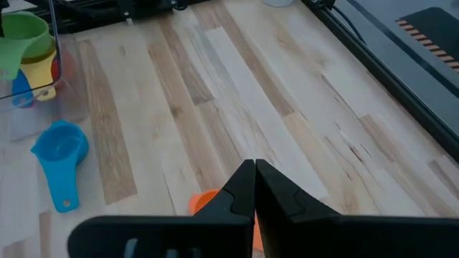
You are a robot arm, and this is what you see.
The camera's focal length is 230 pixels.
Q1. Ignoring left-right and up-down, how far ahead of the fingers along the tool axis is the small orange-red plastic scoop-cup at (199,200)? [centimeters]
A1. Roughly 16.2 centimeters ahead of the tips.

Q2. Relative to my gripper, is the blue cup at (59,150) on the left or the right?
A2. Left for the blue cup at (59,150).

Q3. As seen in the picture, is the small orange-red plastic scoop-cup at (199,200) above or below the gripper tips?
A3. The small orange-red plastic scoop-cup at (199,200) appears below the gripper tips in the picture.

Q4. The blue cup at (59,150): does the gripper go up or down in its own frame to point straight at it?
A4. The gripper should go down.

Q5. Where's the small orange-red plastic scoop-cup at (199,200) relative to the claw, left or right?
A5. The small orange-red plastic scoop-cup at (199,200)? left.

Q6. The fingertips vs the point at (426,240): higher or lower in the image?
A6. In the image, the fingertips appear higher than the point at (426,240).

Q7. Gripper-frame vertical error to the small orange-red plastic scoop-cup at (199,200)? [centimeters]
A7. You'd move 14.1 centimeters down.

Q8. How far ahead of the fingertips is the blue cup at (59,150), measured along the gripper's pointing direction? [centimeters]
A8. The blue cup at (59,150): 23.5 centimeters.

